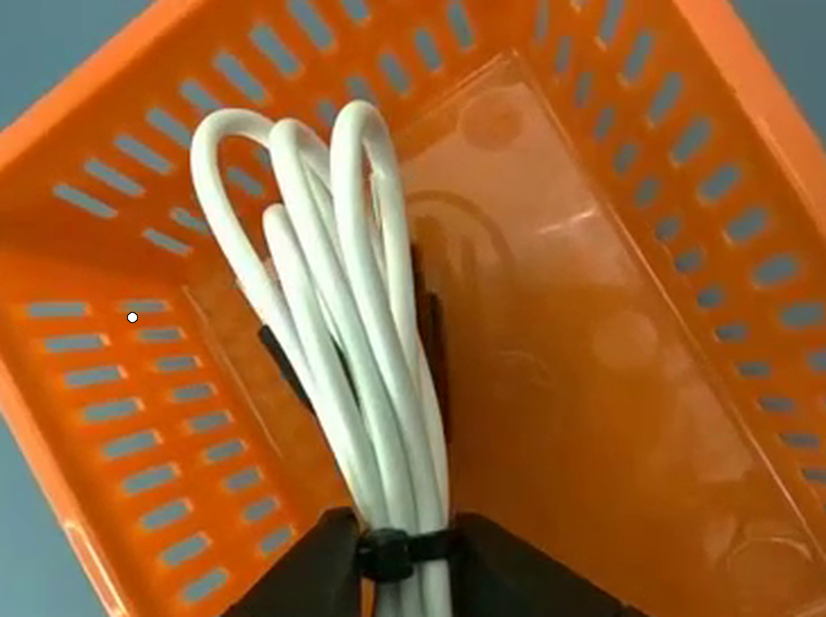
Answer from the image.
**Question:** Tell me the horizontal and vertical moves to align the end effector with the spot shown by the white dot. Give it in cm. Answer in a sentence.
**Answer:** Adjust 5.4 cm to the left and 2.2 cm up.

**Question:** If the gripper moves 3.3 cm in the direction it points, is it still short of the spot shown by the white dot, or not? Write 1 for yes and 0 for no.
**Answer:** 1

